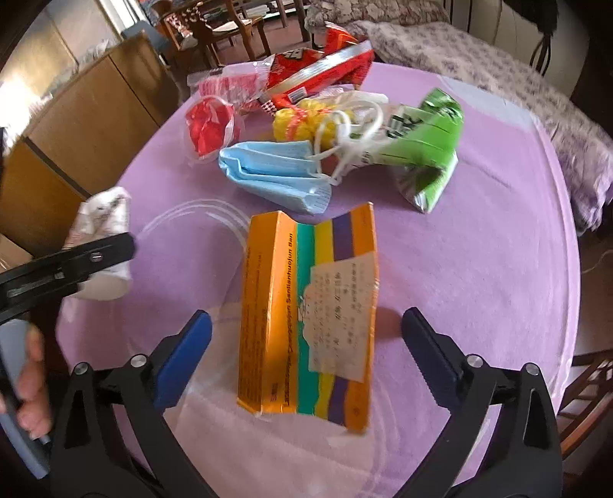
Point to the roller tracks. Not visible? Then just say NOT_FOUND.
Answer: NOT_FOUND
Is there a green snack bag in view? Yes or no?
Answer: yes
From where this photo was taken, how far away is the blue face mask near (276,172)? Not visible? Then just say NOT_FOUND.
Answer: around 5.3 inches
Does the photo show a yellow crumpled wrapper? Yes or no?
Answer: yes
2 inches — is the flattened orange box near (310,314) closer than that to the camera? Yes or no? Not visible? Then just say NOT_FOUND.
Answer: no
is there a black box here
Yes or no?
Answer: no
